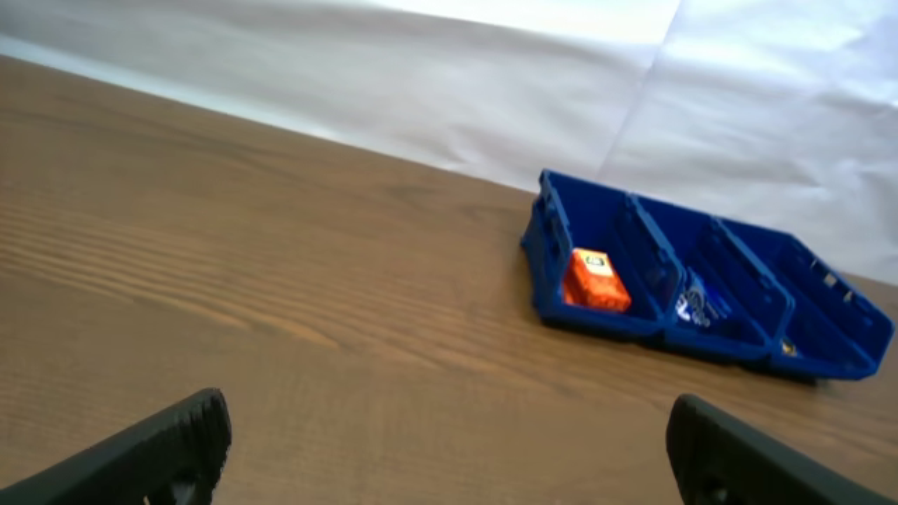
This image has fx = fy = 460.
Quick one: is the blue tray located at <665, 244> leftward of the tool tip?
No.
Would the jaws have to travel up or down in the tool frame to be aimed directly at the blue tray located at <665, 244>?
Down.
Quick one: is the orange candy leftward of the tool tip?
No.
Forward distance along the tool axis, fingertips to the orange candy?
0.27 m.
